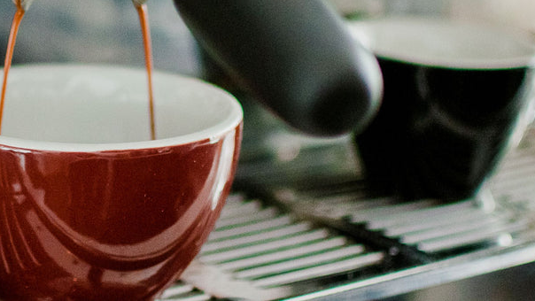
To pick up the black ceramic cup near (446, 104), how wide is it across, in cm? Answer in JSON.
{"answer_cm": 7.2}
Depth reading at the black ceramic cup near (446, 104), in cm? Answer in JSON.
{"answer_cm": 53.4}
